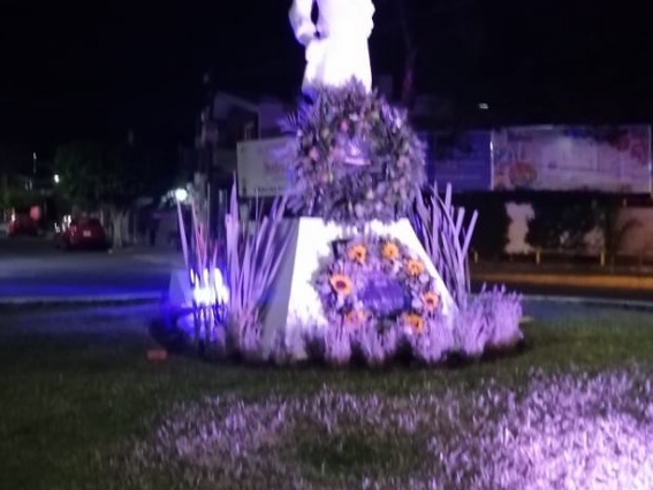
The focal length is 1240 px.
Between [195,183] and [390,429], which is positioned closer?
[390,429]

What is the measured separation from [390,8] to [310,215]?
20.2 meters

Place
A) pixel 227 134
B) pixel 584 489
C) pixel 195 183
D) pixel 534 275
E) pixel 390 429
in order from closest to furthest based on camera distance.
pixel 584 489, pixel 390 429, pixel 534 275, pixel 195 183, pixel 227 134

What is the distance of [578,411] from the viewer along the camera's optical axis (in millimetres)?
8203

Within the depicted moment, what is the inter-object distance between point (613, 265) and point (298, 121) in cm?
1801

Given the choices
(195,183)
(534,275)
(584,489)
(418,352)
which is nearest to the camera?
(584,489)

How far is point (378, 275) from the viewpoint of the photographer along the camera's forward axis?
37.9 ft

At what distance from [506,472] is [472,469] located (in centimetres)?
19

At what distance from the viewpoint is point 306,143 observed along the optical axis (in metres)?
11.6

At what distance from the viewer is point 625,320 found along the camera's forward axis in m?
14.5

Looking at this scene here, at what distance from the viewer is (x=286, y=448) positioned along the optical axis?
736 centimetres

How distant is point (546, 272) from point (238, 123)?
19.3 meters

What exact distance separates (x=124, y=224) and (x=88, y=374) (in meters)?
42.4

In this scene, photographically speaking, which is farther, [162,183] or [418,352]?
[162,183]

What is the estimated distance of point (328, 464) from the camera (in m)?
7.05

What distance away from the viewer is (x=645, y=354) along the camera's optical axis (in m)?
11.2

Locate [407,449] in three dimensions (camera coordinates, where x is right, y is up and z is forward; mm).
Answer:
(474, -1202, 7307)

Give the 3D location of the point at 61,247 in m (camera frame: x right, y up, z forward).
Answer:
(-10.25, -0.11, 48.45)

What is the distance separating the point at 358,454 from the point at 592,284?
18.3 meters

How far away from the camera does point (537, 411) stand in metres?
8.13

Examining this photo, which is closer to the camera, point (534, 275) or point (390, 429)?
point (390, 429)

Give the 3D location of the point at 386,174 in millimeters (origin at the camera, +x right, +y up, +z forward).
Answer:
(565, 668, 11679)

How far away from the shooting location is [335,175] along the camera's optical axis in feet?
37.8
